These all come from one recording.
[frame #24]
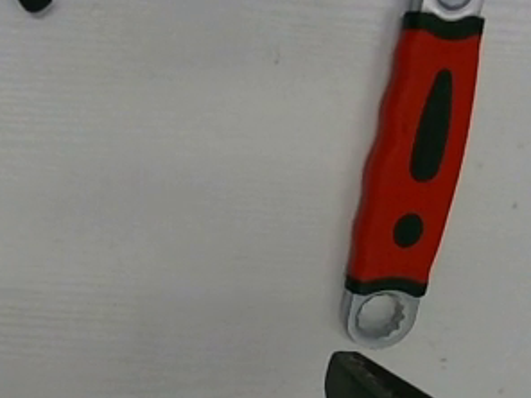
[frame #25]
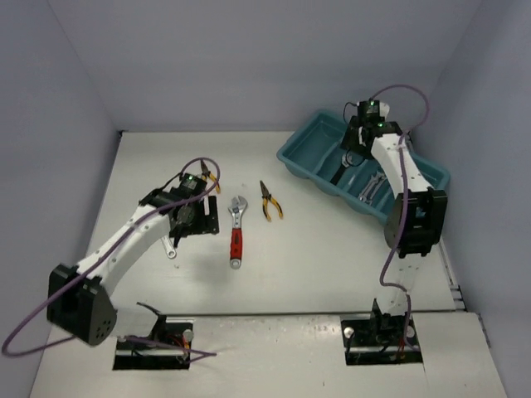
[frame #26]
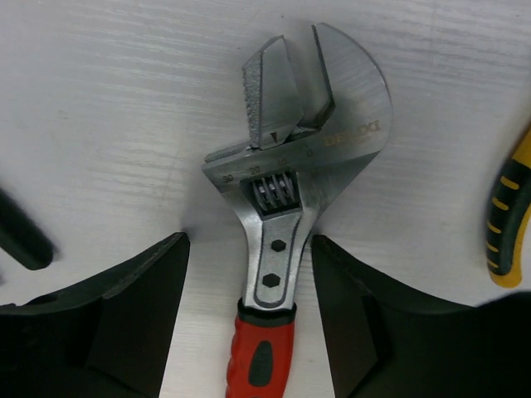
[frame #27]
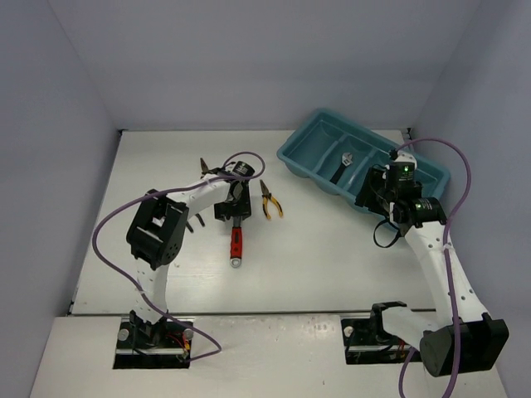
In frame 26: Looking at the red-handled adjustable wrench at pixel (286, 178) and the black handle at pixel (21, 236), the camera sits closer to the red-handled adjustable wrench.
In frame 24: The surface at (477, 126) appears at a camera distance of 292 millimeters.
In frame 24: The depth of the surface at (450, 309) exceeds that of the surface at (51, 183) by 55 millimeters.
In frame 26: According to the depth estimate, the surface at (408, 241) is 146 millimeters from the camera.
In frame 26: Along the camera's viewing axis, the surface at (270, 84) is 102 millimeters out.
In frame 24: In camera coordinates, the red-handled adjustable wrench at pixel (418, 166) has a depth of 274 millimeters.
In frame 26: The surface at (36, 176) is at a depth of 135 millimeters.
